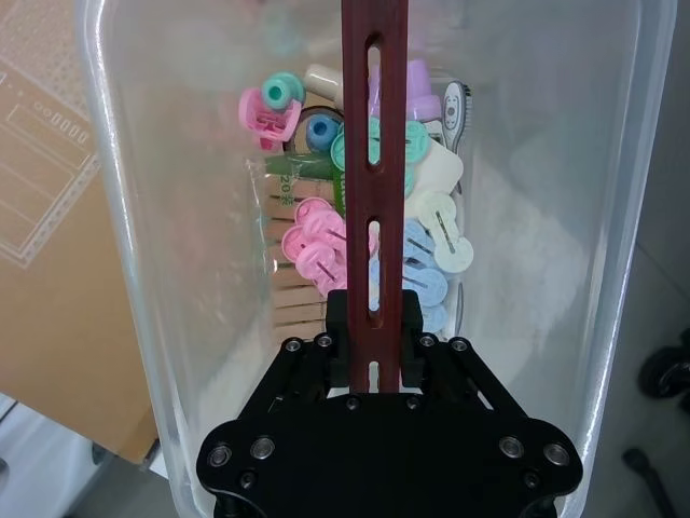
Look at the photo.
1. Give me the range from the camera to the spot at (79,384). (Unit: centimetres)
roughly 47.8 centimetres
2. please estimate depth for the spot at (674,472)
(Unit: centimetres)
roughly 147.8 centimetres
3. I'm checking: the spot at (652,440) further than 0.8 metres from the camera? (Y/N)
Y
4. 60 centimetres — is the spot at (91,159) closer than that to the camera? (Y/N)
Y
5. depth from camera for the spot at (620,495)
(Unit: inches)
roughly 59.5 inches
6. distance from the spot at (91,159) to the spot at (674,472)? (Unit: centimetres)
roughly 196.2 centimetres
